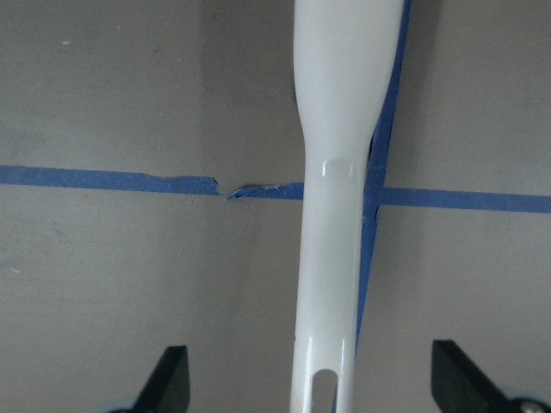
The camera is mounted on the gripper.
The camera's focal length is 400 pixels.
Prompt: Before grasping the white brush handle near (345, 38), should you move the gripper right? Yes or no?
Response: Yes

